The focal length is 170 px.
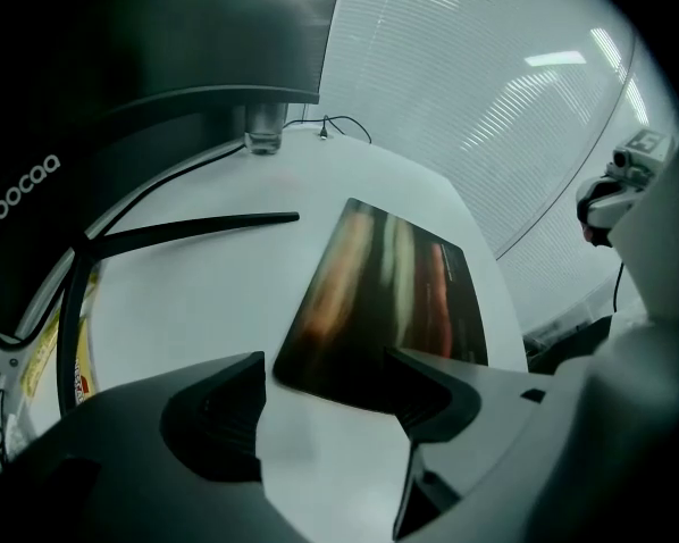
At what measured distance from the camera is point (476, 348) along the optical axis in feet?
0.471

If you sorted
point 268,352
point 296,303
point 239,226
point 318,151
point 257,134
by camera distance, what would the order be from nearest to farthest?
point 268,352, point 296,303, point 239,226, point 257,134, point 318,151

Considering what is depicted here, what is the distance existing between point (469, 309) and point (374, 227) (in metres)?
0.151

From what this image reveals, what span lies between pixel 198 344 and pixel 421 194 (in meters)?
0.430

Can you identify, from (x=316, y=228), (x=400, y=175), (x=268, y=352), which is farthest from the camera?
(x=400, y=175)

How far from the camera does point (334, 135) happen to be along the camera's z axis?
18.97 inches

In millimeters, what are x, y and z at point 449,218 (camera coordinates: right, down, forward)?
(223, -106, 308)

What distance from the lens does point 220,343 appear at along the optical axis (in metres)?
0.091

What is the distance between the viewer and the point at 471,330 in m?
0.156

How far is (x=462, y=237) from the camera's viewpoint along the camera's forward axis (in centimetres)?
27.7

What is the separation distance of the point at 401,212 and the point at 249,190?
22.3cm

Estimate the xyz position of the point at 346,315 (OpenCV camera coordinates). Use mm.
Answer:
(6, 34, 129)

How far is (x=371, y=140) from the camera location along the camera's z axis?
22.45 inches

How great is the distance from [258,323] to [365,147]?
1.929ft

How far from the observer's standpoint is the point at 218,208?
0.157 m

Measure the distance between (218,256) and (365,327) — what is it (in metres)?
0.134

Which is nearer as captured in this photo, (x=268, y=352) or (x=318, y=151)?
(x=268, y=352)

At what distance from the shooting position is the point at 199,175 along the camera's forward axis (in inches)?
7.22

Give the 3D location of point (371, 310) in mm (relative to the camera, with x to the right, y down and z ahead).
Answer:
(27, 32, 138)

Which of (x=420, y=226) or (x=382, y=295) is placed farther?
(x=420, y=226)

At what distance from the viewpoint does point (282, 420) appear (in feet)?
0.254

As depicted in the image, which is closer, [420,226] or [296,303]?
[296,303]

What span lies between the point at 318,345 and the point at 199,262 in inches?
4.59
